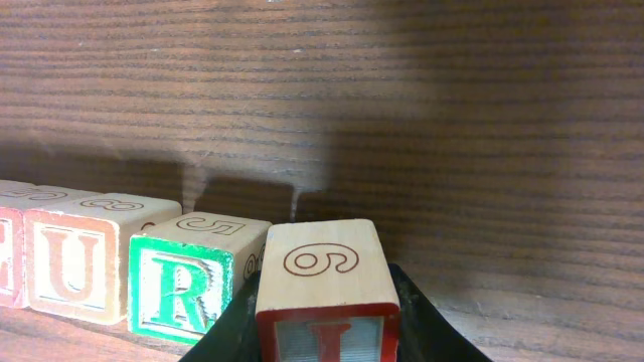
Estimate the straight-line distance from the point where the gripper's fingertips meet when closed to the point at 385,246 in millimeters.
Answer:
27

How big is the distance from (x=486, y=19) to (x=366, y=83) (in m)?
0.037

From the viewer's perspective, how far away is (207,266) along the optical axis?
80mm

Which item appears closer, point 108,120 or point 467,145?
point 467,145

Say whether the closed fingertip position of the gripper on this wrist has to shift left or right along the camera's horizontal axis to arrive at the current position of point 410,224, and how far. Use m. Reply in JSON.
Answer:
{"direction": "right", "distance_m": 0.028}

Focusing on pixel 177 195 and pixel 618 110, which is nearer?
pixel 618 110

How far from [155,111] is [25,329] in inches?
4.32

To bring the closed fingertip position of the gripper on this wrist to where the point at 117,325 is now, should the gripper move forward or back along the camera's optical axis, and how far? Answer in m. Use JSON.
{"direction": "forward", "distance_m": 0.031}

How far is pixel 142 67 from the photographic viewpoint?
111 mm

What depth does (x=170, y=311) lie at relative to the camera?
0.084 meters

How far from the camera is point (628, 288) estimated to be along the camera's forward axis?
9.2 centimetres

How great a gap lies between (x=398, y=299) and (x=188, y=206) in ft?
0.255

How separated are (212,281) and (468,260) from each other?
0.243 feet

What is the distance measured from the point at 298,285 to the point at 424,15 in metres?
0.082

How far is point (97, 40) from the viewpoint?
11.3cm

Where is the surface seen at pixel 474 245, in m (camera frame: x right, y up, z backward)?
(0.047, -0.020, -0.098)

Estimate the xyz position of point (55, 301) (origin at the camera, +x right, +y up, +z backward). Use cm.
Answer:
(-7.5, -3.5, -9.2)

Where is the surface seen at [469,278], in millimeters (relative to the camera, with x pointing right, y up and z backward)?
(46, -30, -100)

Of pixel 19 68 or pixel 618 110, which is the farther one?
pixel 19 68

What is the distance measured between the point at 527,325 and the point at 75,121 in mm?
167

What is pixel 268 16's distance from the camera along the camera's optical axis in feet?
0.334

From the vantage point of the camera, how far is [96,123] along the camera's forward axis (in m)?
0.117

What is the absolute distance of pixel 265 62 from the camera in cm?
10.4

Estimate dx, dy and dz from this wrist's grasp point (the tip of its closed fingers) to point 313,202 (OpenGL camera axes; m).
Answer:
(-0.002, 0.027, -0.011)

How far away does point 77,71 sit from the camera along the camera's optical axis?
0.116 meters
